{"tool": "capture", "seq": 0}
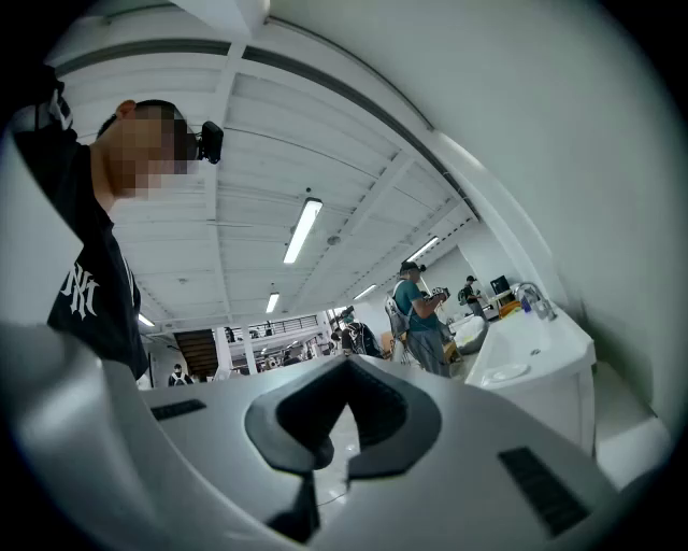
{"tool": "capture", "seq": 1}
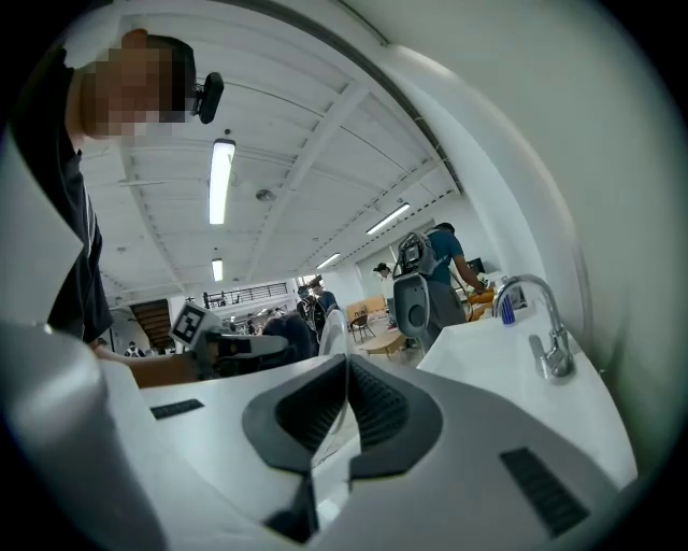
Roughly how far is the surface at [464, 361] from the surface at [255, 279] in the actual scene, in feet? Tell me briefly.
It comes to 15.5 feet.
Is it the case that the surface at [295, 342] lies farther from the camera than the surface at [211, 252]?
no
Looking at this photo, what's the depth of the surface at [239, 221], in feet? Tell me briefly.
Approximately 7.8 feet.
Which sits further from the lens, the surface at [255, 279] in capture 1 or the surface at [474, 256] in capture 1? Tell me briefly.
Probably the surface at [255, 279] in capture 1.
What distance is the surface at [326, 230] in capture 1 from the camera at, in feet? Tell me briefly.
It's 12.9 feet away.
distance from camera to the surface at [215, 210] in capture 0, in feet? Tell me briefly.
Approximately 4.5 feet.
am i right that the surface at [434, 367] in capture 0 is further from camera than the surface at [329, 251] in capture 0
no
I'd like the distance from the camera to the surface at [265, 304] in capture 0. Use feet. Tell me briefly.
Approximately 14.2 feet.
